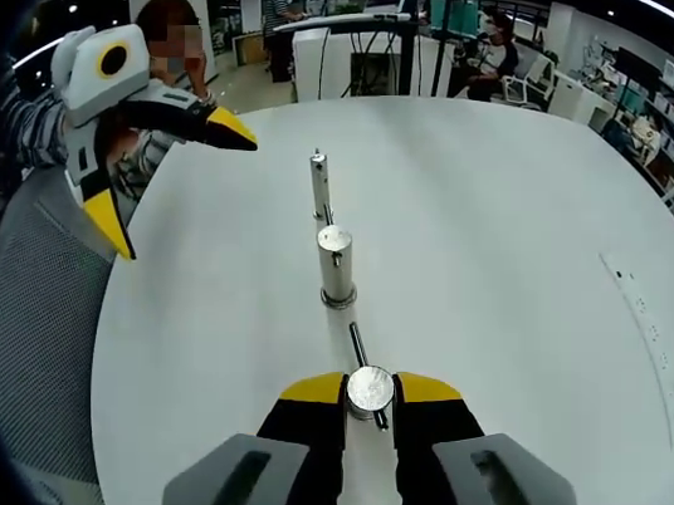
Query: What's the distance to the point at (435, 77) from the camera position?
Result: 1.386 meters from the camera.
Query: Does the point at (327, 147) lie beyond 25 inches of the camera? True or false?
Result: false
